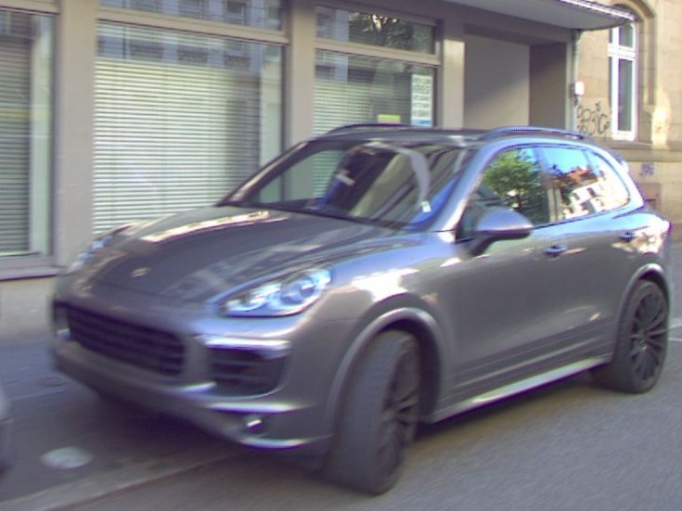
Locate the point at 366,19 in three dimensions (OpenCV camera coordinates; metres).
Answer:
(0.30, -2.71, 11.08)

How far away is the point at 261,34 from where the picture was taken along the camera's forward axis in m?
9.06

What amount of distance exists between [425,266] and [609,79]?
1347cm

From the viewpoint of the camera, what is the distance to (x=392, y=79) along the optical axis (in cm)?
1158

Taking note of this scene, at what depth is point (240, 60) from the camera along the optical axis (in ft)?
31.2

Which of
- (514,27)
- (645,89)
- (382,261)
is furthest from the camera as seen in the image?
(645,89)

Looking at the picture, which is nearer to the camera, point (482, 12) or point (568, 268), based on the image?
point (568, 268)

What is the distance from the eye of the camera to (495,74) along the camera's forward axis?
14998 mm

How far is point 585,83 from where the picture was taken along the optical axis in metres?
14.4

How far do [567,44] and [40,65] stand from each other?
29.7ft

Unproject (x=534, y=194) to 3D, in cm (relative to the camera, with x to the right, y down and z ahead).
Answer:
(113, -37, 586)

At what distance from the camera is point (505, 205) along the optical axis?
5.03 m

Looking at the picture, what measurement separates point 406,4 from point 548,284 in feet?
20.4

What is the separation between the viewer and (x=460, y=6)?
1181cm

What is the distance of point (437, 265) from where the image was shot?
466cm

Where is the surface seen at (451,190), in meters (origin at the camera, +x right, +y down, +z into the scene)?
(0.58, -0.35, 5.22)

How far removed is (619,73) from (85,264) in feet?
44.4

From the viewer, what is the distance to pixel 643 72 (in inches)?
672

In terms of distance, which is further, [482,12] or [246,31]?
[482,12]

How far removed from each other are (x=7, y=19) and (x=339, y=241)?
4319 mm

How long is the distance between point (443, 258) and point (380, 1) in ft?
21.0

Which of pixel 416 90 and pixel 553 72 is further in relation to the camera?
pixel 553 72

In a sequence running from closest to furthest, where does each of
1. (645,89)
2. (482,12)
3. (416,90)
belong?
1. (416,90)
2. (482,12)
3. (645,89)
